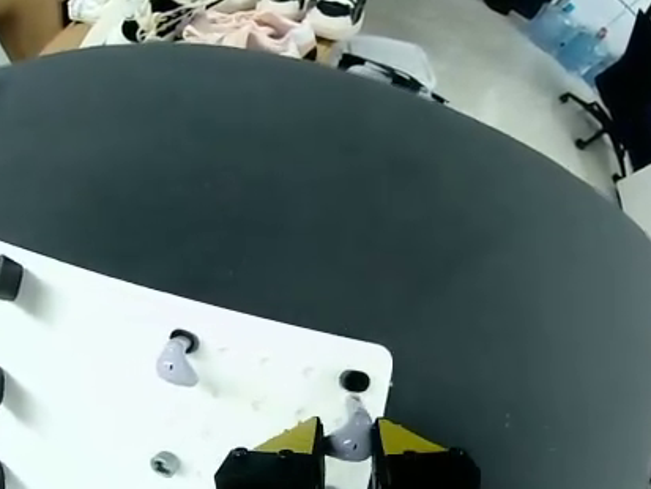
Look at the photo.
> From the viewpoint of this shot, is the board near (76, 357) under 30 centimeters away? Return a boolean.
True
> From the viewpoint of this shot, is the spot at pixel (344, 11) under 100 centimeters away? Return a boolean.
True
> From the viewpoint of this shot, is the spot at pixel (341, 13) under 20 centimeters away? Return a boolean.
False
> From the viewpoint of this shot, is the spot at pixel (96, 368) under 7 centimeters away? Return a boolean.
False
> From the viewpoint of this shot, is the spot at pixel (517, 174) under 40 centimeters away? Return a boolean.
True
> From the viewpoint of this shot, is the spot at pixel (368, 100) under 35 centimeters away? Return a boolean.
True
